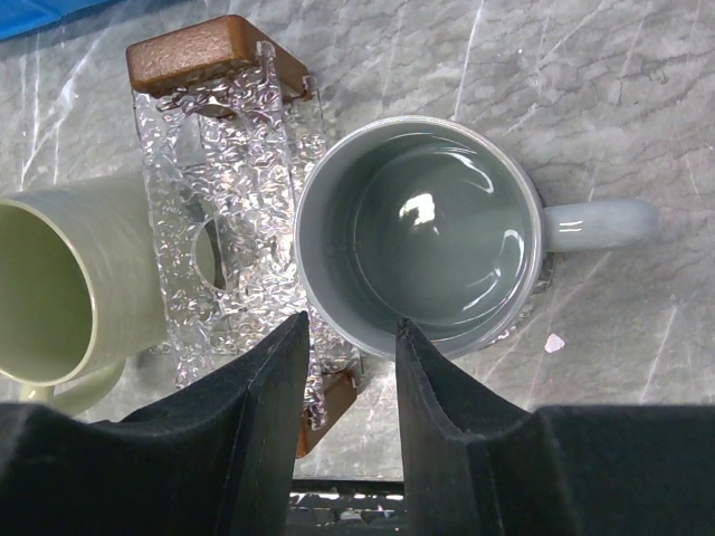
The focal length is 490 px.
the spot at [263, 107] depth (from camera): 21.1 centimeters
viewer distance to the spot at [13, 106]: 33.9 centimeters
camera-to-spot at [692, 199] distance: 22.2 centimeters
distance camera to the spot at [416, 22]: 25.3 centimeters
